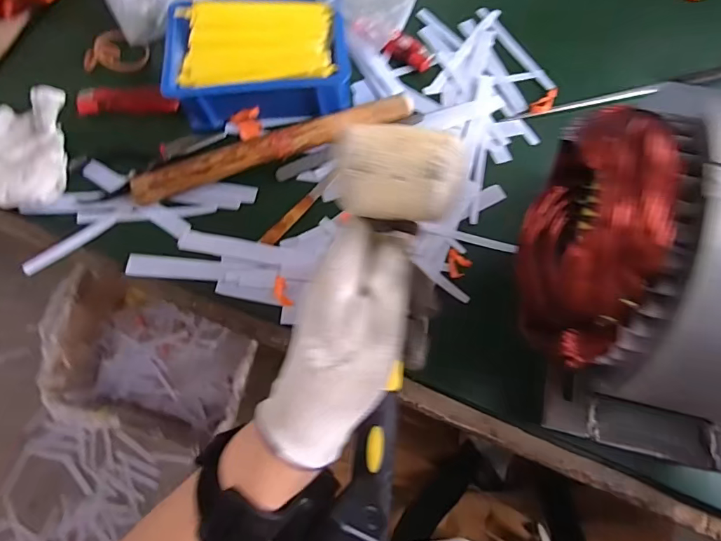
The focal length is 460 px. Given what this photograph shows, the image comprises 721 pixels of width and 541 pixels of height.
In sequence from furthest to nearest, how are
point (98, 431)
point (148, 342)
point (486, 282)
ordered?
point (98, 431) > point (148, 342) > point (486, 282)

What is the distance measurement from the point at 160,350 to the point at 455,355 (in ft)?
2.670

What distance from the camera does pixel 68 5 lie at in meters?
0.480

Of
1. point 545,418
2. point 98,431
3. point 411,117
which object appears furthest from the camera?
point 98,431

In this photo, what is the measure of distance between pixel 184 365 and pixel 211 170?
71.9 cm

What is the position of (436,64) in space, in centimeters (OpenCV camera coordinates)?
(7.1, -19.2, 41.4)

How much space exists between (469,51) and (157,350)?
85.9 centimetres

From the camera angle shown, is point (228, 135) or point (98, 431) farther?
point (98, 431)

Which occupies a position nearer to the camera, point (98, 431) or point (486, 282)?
point (486, 282)

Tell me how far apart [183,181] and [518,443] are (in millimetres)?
325

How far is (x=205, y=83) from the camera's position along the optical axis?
1.198 ft

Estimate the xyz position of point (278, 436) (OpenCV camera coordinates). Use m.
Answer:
(-0.037, 0.076, 0.222)

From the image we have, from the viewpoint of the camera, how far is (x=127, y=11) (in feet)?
1.361

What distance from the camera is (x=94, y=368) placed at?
0.986 m

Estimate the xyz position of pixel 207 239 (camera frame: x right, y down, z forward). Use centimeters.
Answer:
(-12.4, -2.6, 38.0)

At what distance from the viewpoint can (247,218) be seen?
0.384m

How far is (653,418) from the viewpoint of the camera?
300 mm

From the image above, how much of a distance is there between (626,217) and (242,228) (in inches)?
11.35

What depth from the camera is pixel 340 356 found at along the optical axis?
21.7 centimetres

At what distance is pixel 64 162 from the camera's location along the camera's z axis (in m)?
0.392

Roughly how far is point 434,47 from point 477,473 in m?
0.492

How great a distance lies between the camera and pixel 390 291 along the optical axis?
23.2 cm

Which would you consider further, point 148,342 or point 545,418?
point 148,342
